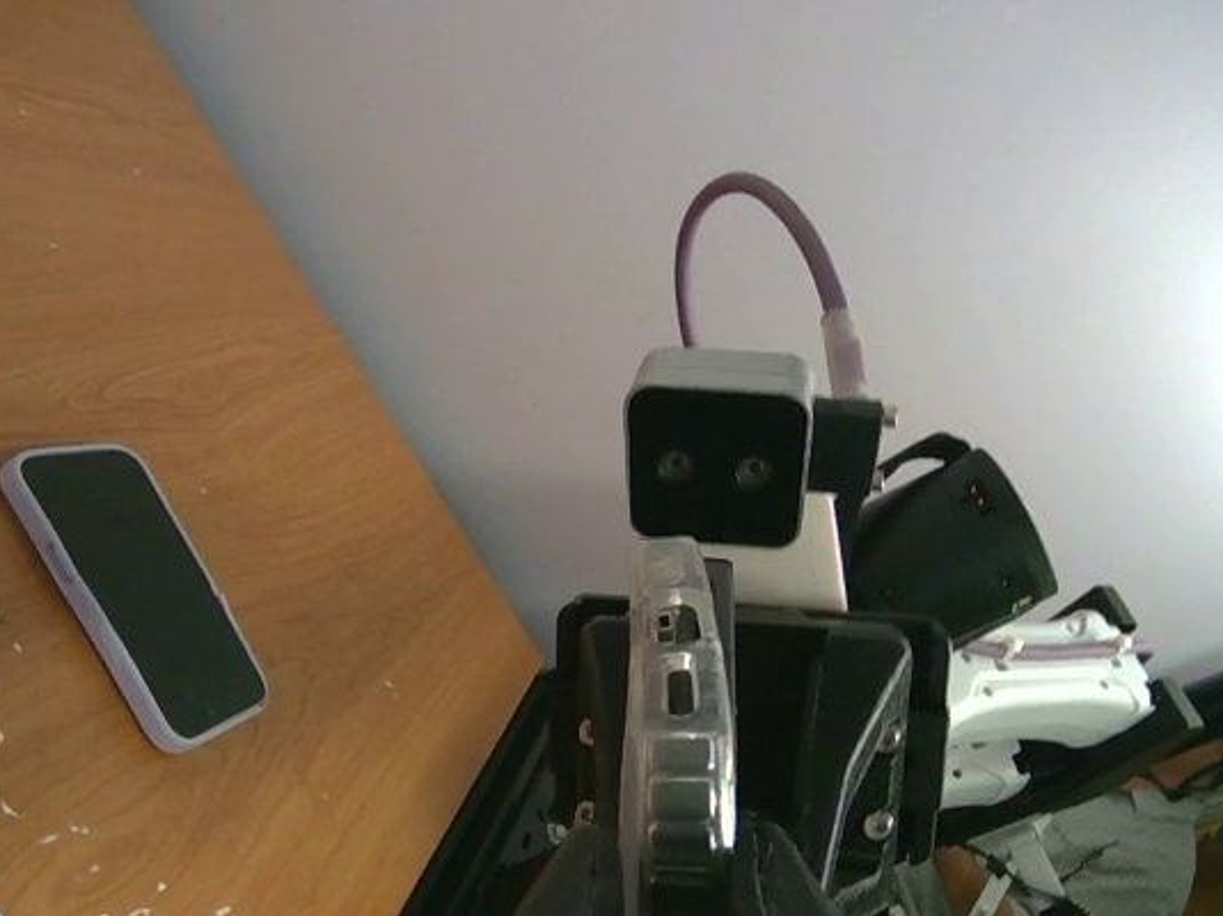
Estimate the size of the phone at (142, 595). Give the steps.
Physical size ~ 15.2 cm
Edges: (56, 447), (222, 732)
Apparent size = sqrt((222 - 56)**2 + (732 - 447)**2) = 330 px
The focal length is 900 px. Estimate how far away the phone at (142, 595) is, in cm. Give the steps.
Distance = focal length * physical size / apparent size = 900 * 15.2 / 330 = 41.5 cm
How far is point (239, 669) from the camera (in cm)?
44.9
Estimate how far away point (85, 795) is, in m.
0.358
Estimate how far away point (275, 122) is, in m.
0.745
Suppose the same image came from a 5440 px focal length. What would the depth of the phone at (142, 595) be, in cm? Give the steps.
Distance = focal length * physical size / apparent size = 5440 * 15.2 / 330 = 250.6 cm
